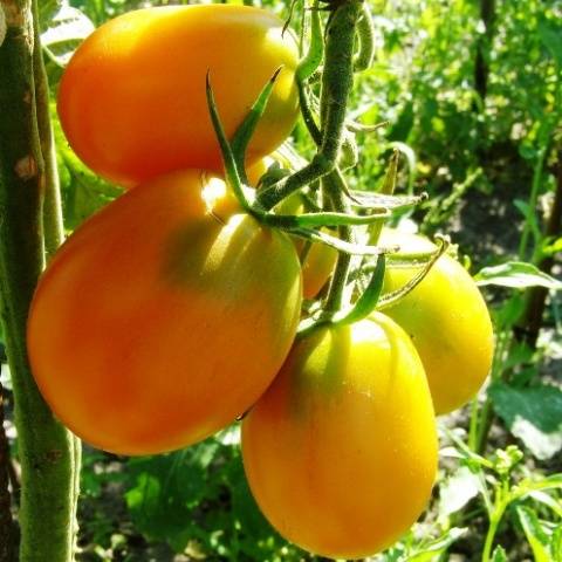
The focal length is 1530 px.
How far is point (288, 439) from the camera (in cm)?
39.9
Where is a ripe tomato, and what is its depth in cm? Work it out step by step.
Pixel: (162, 317)
Opposite edges: (61, 418), (258, 224)
Size in the image = sqrt((258 - 61)^2 + (418 - 224)^2) = 276 px
Physical size ≈ 6.8 cm
Depth = focal length * physical size / size in the image = 1530 * 6.8 / 276 = 37.7 cm
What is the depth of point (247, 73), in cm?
39.2
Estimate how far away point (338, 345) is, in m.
0.40
